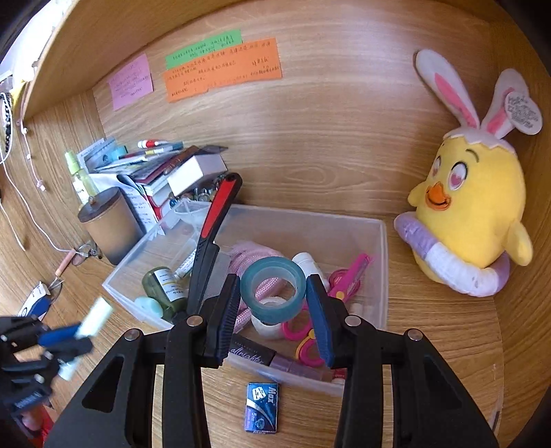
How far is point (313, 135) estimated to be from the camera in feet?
0.911

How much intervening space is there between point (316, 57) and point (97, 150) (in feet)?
1.517

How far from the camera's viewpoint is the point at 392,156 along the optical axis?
0.835ft

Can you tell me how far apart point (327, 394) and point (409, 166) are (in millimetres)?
300

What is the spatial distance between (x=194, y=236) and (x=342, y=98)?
0.940ft

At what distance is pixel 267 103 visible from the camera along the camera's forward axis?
0.876 ft

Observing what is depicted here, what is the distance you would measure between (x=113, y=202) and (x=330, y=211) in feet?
1.152

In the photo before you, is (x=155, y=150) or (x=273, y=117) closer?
(x=273, y=117)

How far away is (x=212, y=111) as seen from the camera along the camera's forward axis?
0.297 meters

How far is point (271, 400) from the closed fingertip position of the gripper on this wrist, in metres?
0.110

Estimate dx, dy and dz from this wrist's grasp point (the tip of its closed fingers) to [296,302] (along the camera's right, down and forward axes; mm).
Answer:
(13, 5, -14)

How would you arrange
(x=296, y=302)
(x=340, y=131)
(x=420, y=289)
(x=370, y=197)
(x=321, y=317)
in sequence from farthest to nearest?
(x=370, y=197)
(x=340, y=131)
(x=420, y=289)
(x=296, y=302)
(x=321, y=317)

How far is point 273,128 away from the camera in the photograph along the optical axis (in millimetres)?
290

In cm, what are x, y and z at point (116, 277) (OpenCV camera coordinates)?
(-16.9, 5.4, 18.4)

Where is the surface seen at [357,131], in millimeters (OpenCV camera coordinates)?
(118, -132, 252)

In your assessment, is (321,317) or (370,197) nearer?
(321,317)

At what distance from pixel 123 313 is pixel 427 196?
0.413 m

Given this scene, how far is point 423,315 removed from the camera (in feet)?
0.575

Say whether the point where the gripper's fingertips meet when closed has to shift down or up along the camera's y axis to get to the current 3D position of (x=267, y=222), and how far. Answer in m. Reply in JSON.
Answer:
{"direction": "up", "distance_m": 0.044}

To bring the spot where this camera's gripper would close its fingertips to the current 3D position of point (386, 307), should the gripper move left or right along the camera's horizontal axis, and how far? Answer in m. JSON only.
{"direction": "right", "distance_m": 0.079}

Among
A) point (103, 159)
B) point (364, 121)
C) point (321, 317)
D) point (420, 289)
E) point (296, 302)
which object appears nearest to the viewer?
point (321, 317)

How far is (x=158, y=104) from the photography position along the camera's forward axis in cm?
30.8

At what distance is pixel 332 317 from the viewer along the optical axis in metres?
0.081

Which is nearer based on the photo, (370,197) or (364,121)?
(364,121)

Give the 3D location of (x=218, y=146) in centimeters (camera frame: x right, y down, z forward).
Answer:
(-8.6, -13.2, 31.9)

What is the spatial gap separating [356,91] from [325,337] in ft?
0.907

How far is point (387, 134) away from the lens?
0.782 feet
